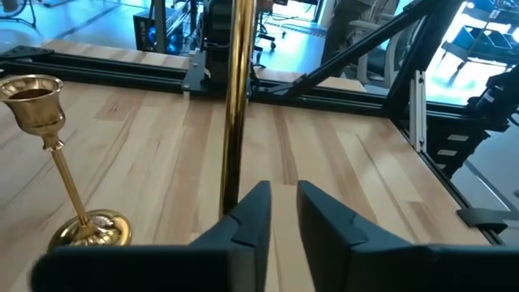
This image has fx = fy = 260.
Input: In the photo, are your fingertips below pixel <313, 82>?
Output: Yes.
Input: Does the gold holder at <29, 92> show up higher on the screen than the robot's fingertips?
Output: Yes.
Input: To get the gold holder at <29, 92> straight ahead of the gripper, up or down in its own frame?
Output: Up.
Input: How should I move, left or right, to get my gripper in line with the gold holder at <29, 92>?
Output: Left.
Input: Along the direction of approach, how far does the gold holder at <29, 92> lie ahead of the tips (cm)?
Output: 6.9 cm.
